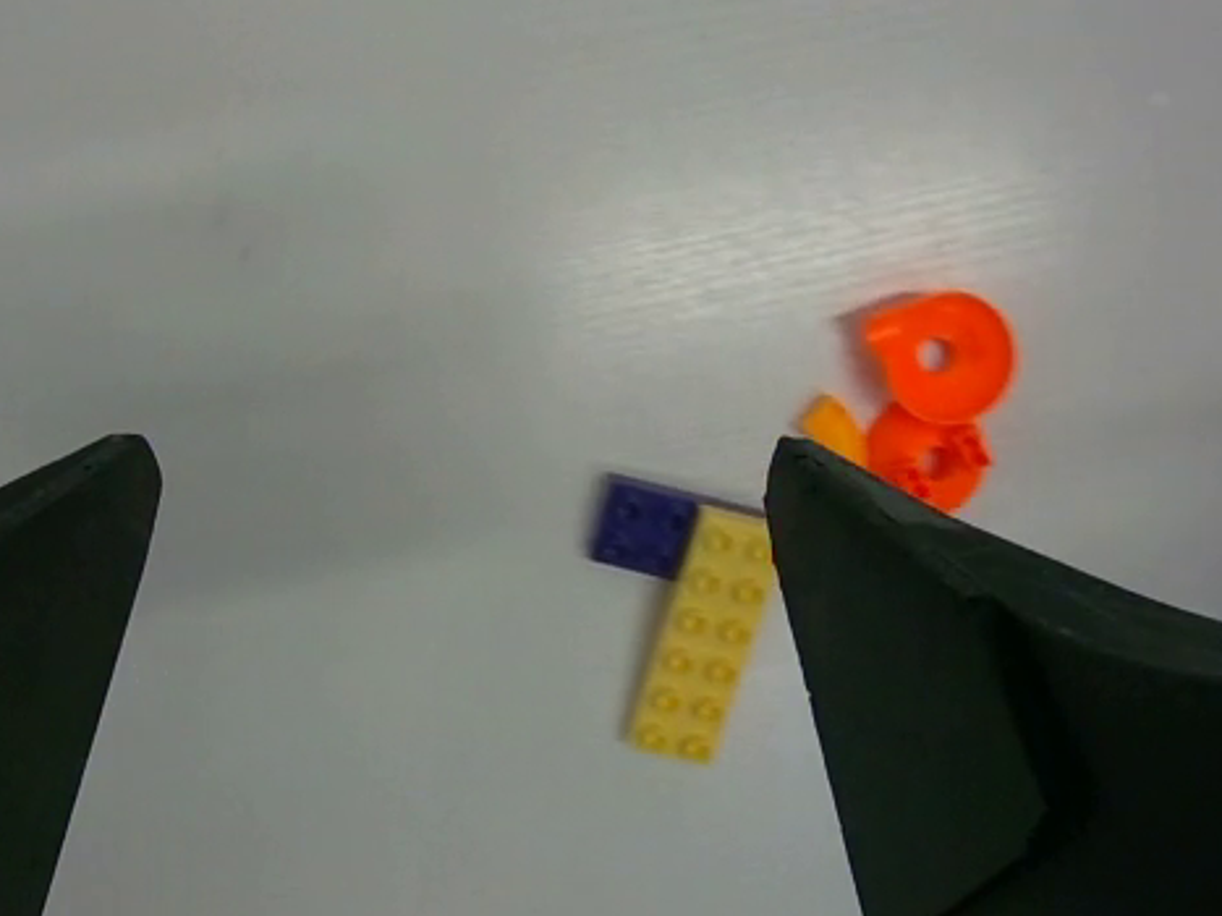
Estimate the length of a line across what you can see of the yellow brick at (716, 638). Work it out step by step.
True size ≈ 3.2 cm
Edges: (665, 621), (749, 650)
Size in the image = √((749 − 665)² + (650 − 621)²) = 89 px
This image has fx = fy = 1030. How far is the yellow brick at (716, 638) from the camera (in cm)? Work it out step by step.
Depth = focal length × true size ÷ size in the image = 1030 × 3.2 ÷ 89 = 37.0 cm
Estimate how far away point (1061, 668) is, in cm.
7.2
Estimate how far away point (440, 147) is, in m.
0.36
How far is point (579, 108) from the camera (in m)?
0.36
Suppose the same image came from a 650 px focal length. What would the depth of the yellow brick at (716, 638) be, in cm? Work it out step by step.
Depth = focal length × true size ÷ size in the image = 650 × 3.2 ÷ 89 = 23.4 cm
